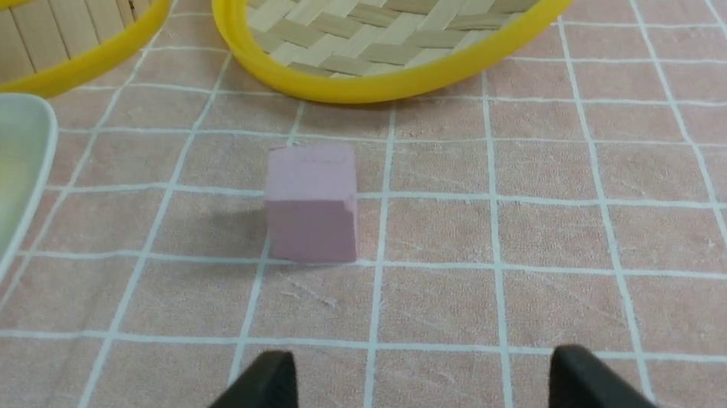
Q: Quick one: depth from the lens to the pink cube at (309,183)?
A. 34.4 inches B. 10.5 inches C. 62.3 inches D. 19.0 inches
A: B
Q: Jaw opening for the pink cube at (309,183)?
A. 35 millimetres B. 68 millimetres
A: A
